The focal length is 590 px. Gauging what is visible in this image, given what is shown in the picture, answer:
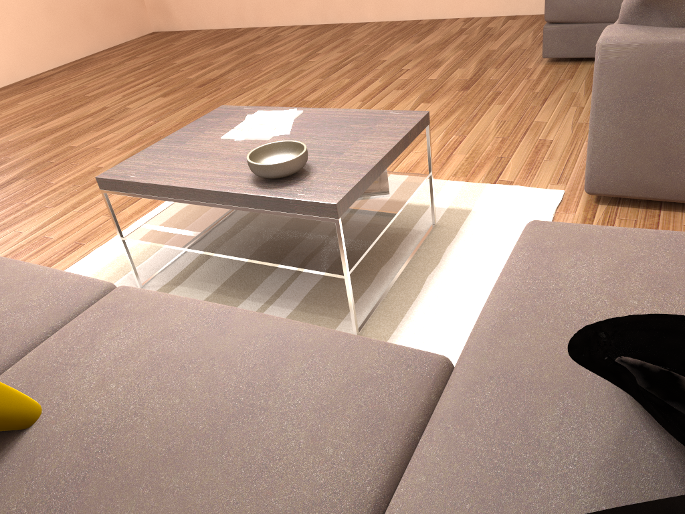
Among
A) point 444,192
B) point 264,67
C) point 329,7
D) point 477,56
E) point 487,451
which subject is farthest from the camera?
point 329,7

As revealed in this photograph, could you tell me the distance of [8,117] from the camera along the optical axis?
5.64 metres

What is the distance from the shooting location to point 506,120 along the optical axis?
3.81m

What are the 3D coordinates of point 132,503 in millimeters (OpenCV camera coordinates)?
(-356, 418, 1007)

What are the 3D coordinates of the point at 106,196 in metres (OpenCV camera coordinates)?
(-0.97, -0.25, 2.44)

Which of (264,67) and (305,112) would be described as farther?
(264,67)

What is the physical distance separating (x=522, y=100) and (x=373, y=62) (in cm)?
184

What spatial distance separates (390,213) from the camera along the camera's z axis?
94.5 inches

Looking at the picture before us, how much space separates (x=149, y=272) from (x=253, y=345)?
1635mm

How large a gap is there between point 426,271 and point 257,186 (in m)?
0.82

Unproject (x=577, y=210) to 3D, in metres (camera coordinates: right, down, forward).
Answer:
(1.09, -0.22, 2.74)

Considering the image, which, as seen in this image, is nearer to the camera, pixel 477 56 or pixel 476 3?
pixel 477 56

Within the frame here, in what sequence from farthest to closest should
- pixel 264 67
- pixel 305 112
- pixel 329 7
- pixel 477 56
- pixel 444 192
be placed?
pixel 329 7
pixel 264 67
pixel 477 56
pixel 444 192
pixel 305 112

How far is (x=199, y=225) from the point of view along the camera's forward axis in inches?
100

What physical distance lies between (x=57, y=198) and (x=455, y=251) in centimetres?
260

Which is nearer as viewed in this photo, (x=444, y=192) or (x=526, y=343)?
(x=526, y=343)

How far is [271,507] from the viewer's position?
38.4 inches

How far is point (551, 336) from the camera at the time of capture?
1215mm

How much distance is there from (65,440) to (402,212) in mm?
2063

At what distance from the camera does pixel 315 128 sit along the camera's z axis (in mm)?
2521

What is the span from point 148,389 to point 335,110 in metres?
1.77

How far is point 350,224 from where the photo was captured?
7.76 ft

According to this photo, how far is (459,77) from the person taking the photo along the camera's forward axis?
4.72m
